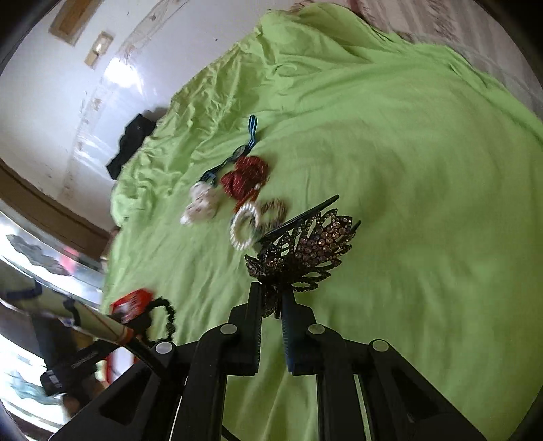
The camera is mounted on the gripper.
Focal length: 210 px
Input: How far does the point at column 361, row 219 lie from the point of view of this shot? In metres, please. Round it. Leave out the unit.
Output: 0.18
Input: whether the point at column 315, row 229 is farther from the viewer than the point at column 288, row 88
(Y/N)
Output: N.
Input: what depth is the point at column 262, row 250 at
In metres, please. Round it. Leave out the unit.
Output: 0.15
Input: What is the depth value of the point at column 227, row 70? In metres, please. Round it. Leave out the unit.
Output: 0.40
